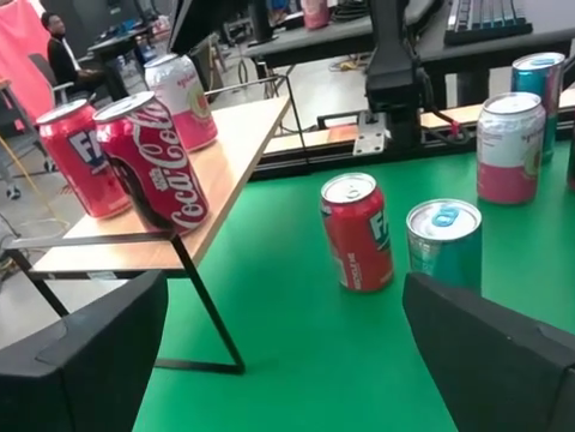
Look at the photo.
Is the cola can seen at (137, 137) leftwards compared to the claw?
yes
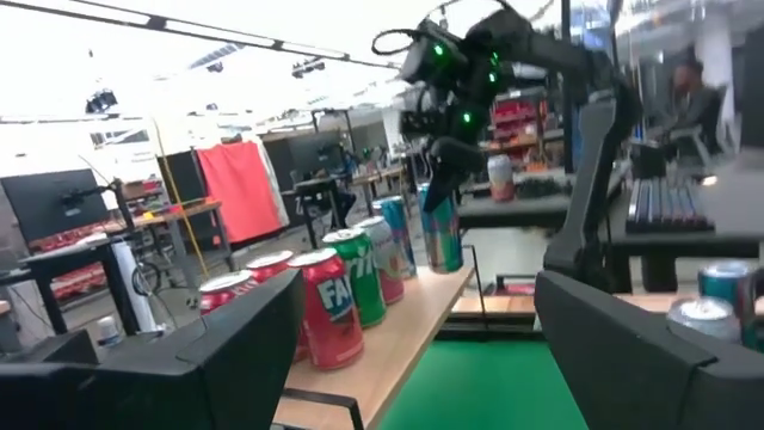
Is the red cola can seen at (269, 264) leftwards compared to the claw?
yes
